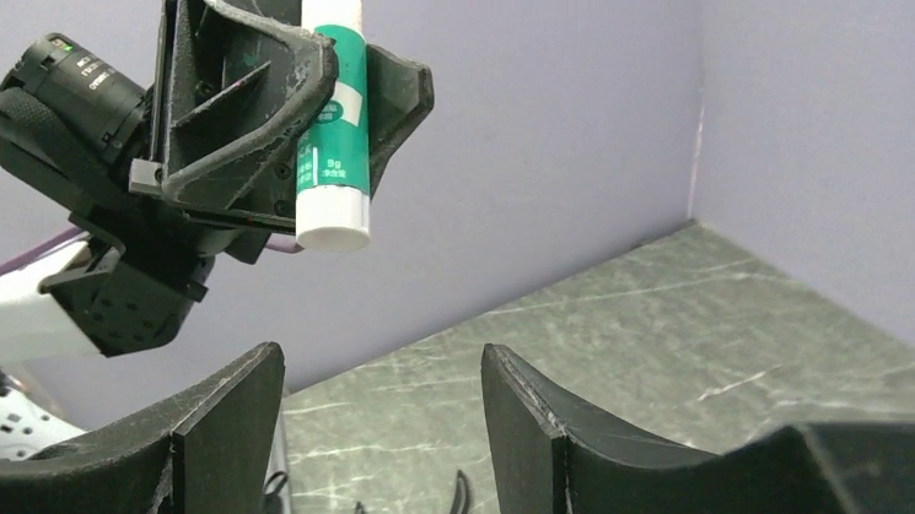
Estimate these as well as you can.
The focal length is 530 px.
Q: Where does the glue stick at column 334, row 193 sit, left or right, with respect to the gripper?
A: left
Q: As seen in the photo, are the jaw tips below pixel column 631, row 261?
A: yes
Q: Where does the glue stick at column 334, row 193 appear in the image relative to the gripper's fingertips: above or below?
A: above
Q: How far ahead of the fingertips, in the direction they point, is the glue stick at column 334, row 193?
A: about 1.0 in
